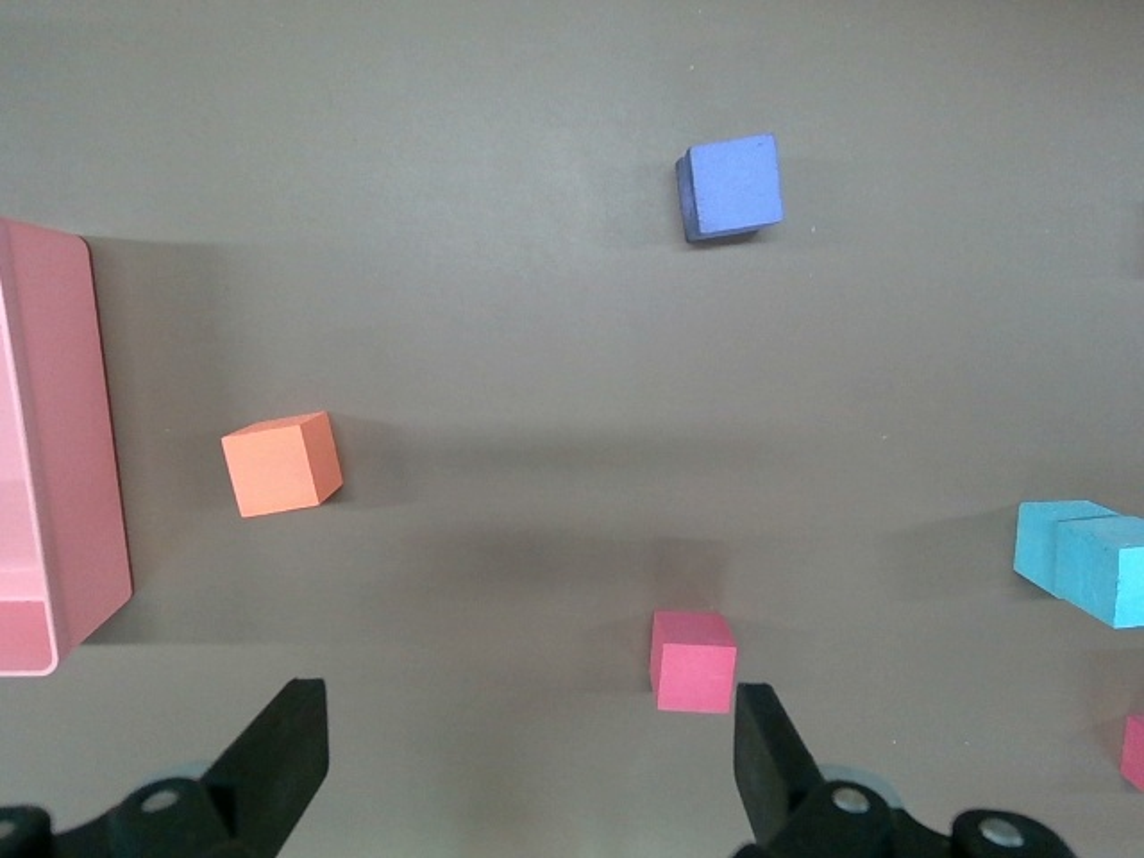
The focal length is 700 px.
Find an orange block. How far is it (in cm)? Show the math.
Location: (283, 465)
Edges: (231, 476), (336, 453)
Size in pixels = sqrt((336 - 231)**2 + (476 - 453)**2) = 107 px
Real size ~ 7.8 cm
Depth = focal length * real size / size in pixels = 700 * 7.8 / 107 = 51.0 cm
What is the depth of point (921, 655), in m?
0.61
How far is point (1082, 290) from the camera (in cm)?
55.0
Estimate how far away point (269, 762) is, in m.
0.12
